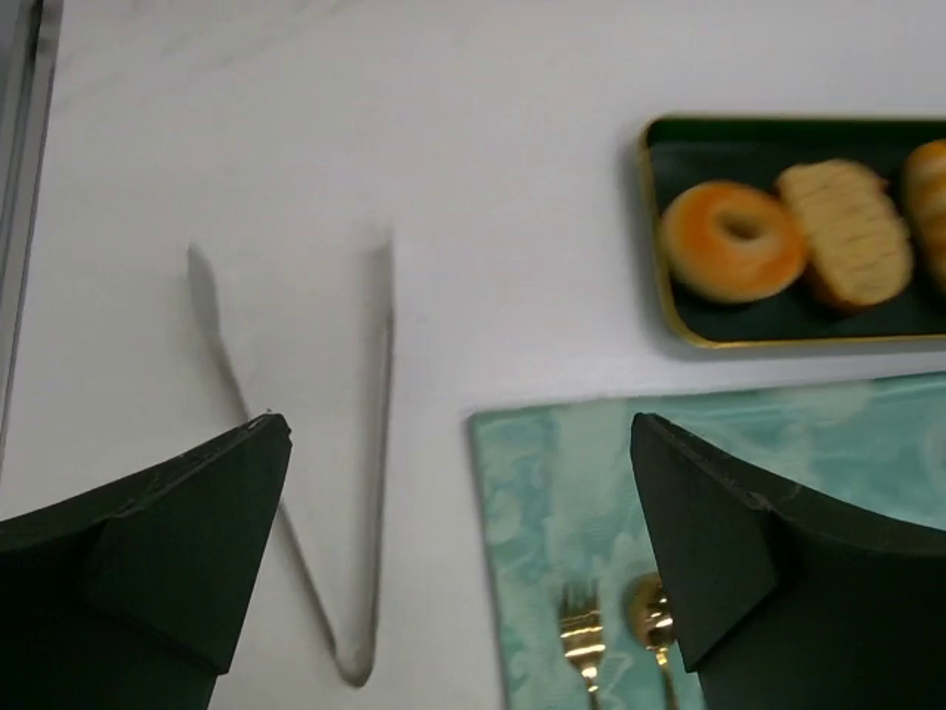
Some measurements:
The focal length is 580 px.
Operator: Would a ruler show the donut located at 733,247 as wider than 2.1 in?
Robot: Yes.
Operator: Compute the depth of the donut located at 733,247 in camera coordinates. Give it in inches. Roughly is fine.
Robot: About 15 in.
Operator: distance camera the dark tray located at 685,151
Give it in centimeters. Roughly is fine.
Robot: It's about 45 cm away.
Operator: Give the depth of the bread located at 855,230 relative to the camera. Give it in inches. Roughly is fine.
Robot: Roughly 16 in from the viewpoint.
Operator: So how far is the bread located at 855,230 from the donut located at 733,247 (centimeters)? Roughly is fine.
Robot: Around 11 cm, point to point.
